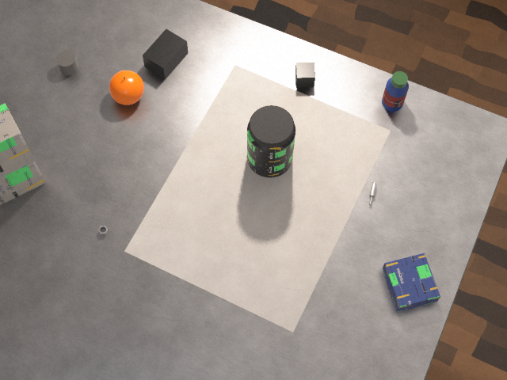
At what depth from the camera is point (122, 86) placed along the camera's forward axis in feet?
5.33

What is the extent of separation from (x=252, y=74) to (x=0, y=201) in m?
0.55

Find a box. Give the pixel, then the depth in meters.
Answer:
(411, 282), 1.499 meters

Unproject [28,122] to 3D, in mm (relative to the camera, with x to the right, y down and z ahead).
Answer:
(-437, -132, 1659)

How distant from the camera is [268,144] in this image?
4.899 feet

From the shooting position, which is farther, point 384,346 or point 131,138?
point 131,138

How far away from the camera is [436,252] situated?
1.55 meters

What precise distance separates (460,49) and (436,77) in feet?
0.46

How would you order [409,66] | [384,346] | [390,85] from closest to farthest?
1. [384,346]
2. [390,85]
3. [409,66]

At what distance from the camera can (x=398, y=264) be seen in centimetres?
151.2

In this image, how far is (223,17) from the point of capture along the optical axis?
1.76m

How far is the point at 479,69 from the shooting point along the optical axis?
107.17 inches

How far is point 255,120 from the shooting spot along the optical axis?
4.957ft

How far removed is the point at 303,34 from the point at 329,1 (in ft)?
0.52

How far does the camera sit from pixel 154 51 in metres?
1.68

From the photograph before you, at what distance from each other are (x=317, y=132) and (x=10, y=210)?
0.60 metres

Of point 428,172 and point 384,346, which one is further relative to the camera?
point 428,172

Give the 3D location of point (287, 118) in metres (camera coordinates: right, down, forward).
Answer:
(0.060, -0.127, 1.514)
